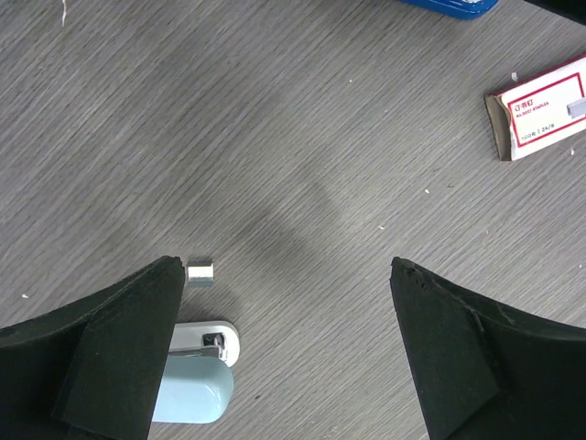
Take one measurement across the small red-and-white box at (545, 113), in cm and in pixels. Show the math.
Actual span ≈ 3.9 cm
Endpoints: (530, 79), (557, 141)
Apparent span = √((557 - 530)² + (141 - 79)²) = 68 px
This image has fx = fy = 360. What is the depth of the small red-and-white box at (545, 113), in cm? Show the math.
Distance = focal length × actual span / apparent span = 360 × 3.9 / 68 = 20.6 cm
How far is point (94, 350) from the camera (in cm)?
8.3
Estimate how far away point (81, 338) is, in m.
0.078
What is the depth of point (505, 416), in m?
0.073
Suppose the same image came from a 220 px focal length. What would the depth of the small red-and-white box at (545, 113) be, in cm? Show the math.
Distance = focal length × actual span / apparent span = 220 × 3.9 / 68 = 12.6 cm
